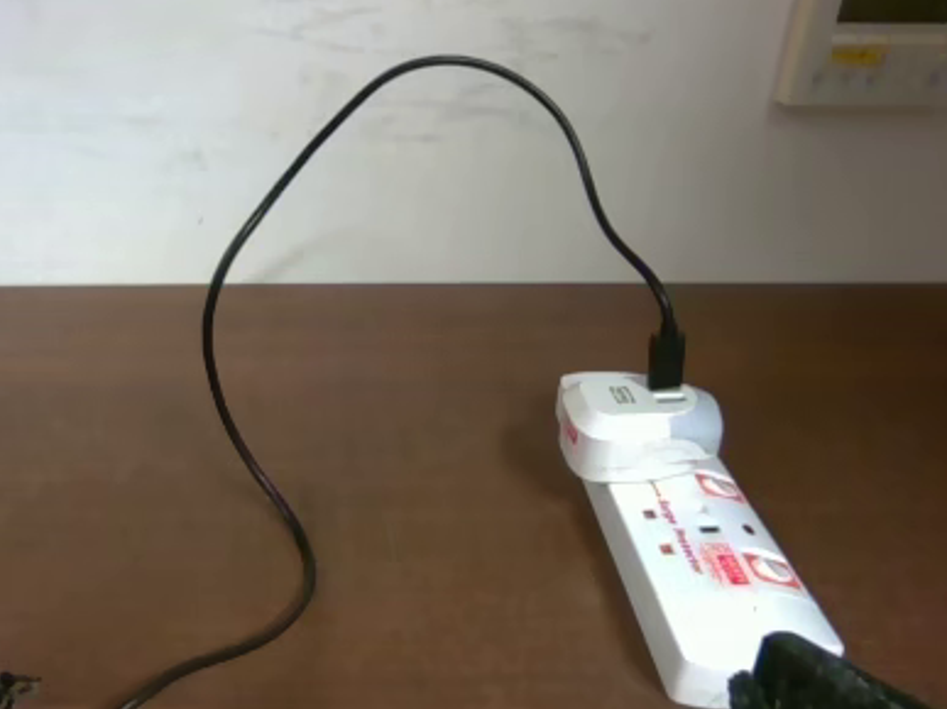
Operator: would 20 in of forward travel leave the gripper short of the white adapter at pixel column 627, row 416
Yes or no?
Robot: no
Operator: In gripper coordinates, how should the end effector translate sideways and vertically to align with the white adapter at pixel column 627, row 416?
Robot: right 4.4 in, down 3.7 in
